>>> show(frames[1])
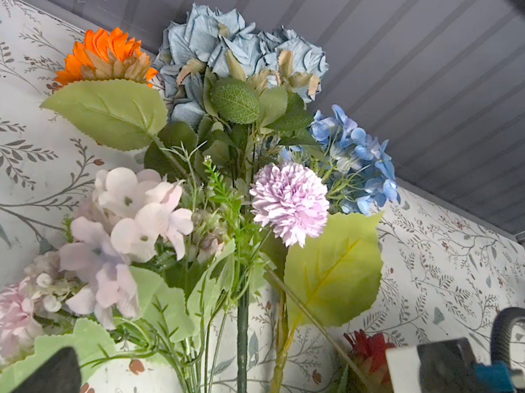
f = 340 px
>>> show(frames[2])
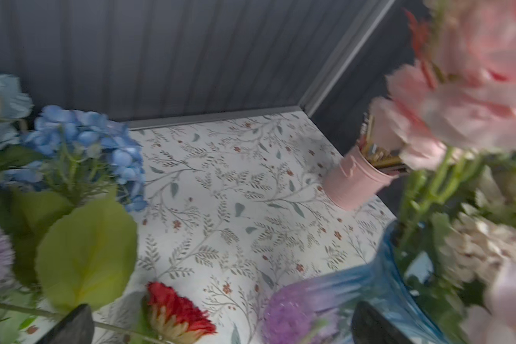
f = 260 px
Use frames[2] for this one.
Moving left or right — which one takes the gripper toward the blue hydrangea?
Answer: left
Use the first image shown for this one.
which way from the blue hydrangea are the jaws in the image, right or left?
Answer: left
